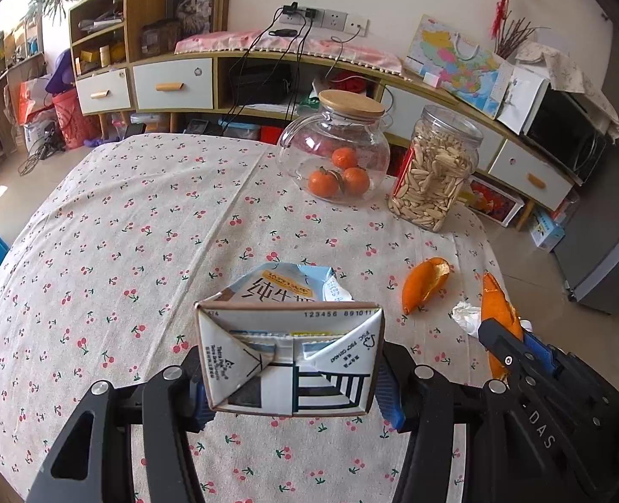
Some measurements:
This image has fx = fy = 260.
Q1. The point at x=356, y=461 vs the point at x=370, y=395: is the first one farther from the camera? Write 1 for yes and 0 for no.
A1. 1

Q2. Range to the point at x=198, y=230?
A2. 27.1 cm.

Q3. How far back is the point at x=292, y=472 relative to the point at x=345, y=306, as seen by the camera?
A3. 7.8 cm.

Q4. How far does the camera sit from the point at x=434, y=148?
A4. 26.4 cm.

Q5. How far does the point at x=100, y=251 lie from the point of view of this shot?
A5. 23.2 cm.

